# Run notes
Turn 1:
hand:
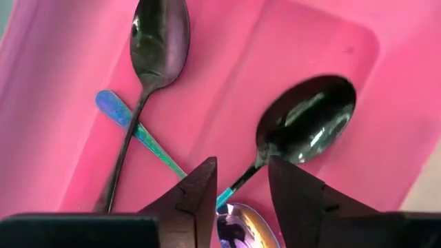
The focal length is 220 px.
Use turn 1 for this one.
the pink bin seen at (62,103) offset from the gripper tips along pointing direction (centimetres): 6
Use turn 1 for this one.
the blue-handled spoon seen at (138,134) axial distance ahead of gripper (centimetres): 5
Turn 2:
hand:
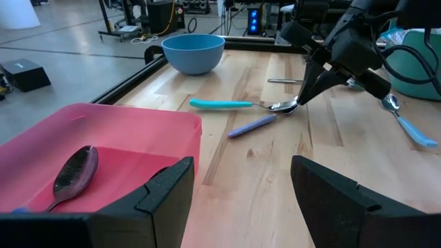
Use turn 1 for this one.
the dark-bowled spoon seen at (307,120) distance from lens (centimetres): 12
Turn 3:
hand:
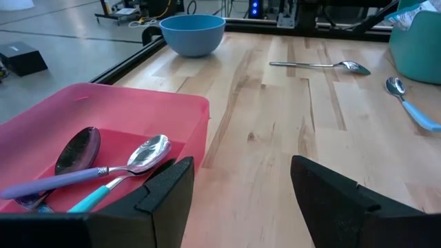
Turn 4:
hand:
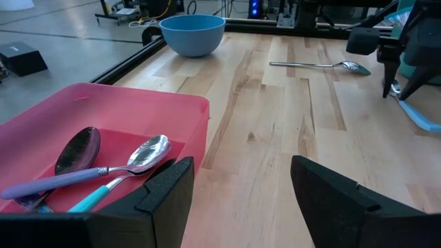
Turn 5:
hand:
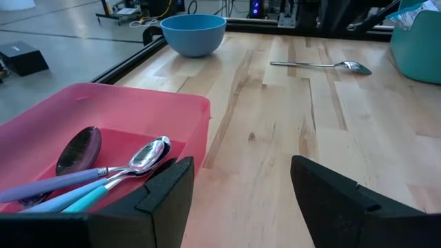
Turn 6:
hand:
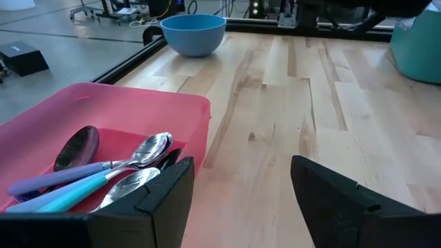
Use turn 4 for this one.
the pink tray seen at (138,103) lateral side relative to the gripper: left
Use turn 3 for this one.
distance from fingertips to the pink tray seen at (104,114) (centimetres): 26
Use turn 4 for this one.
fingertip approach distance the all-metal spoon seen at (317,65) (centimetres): 40
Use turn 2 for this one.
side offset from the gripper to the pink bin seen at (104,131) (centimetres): 17 left
